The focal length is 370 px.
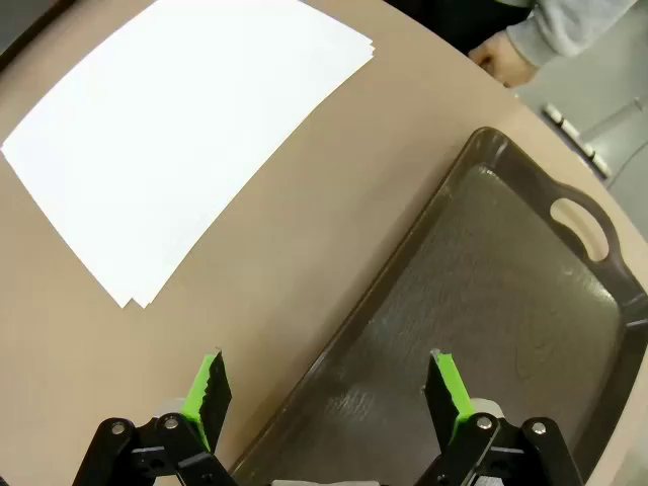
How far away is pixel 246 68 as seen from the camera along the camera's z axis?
0.907 feet

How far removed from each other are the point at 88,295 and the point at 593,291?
440mm

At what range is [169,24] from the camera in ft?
0.900

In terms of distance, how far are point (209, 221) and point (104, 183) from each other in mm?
93

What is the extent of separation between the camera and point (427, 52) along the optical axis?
309 mm

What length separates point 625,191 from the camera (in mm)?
1441

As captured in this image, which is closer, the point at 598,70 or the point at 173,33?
the point at 173,33

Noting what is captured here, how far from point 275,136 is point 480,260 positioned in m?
0.187

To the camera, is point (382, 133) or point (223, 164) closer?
point (223, 164)

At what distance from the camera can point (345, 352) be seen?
0.243 meters

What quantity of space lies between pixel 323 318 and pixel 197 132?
0.170 m

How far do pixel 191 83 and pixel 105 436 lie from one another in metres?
0.274

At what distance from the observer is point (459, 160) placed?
10.06 inches

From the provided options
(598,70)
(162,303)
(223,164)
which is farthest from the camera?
(598,70)

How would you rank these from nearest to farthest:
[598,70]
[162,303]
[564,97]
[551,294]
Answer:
[162,303]
[551,294]
[564,97]
[598,70]

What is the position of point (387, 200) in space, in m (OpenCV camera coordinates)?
(0.046, -0.040, 0.273)

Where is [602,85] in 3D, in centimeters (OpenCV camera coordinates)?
(173.8, -106.2, 164.3)

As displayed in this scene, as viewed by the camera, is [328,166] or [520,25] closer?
[328,166]

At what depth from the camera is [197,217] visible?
25.0cm

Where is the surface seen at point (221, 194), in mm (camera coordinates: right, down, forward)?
(-77, -43, 255)

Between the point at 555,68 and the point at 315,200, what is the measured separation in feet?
6.939

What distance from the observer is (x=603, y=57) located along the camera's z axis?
1712 mm

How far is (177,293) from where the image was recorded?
23.9 centimetres
